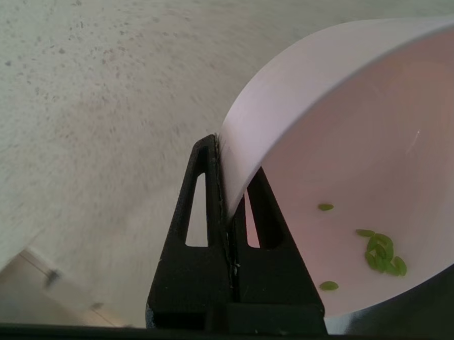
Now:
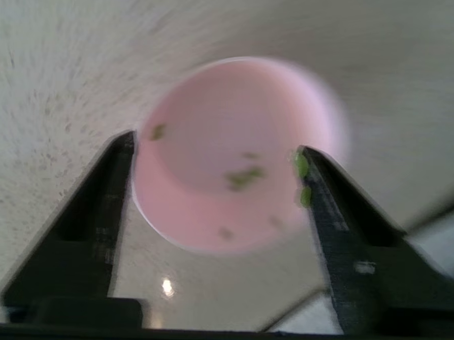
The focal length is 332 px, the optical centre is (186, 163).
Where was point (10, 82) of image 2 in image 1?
[79, 38]
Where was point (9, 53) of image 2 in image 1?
[79, 16]
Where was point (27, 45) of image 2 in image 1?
[91, 10]
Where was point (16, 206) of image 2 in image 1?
[78, 140]
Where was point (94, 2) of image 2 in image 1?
out of view
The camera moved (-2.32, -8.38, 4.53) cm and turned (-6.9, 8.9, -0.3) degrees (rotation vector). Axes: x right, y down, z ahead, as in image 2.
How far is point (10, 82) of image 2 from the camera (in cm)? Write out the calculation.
Match in image 1: (79, 38)
Lens distortion: small
With the camera's turn undone = (79, 38) rotated by (6.9, -8.9, 0.3) degrees = (11, -22)
Disparity in y = -22 - 82 = -104 px
Pixels from centre = -22 - 163 = -185 px
Depth = (focal length * move down - pixels from centre * move ahead) / disparity = (332 * (-8.38) - (-185) * 4.53) / (-104) = (-2782.16 - (-838.05)) / (-104) = -1944.11 / (-104) = 18.7 cm
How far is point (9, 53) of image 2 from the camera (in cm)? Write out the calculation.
Match in image 1: (79, 16)
Lens distortion: small
With the camera's turn undone = (79, 16) rotated by (6.9, -8.9, 0.3) degrees = (10, -48)
Disparity in y = -48 - 53 = -101 px
Pixels from centre = -48 - 163 = -211 px
Depth = (focal length * move down - pixels from centre * move ahead) / disparity = (332 * (-8.38) - (-211) * 4.53) / (-101) = (-2782.16 - (-955.83)) / (-101) = -1826.33 / (-101) = 18.1 cm
